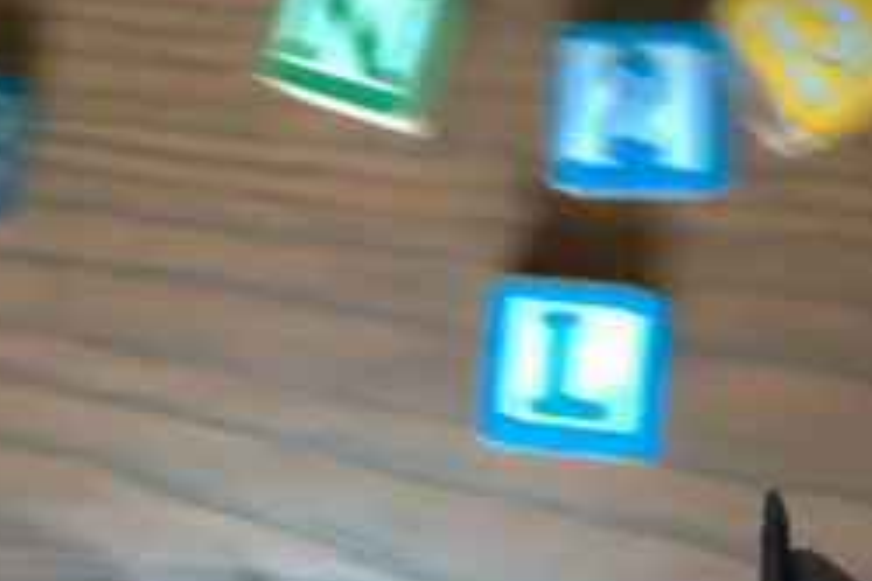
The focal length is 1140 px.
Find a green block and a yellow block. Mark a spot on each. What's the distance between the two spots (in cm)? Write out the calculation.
Green block: at (365, 8), depth ≈ 20.6 cm
Yellow block: at (824, 19), depth ≈ 20.0 cm
Difference across the image ≈ 8.1 cm
Depth difference = 20.6 − 20.0 = 0.6 cm
Straight-line distance = √(difference across the image² + depth difference²) = √(8.1² + 0.6²) = 8.1 cm
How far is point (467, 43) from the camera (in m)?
0.235
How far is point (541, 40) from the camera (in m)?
0.234
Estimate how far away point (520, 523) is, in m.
0.236
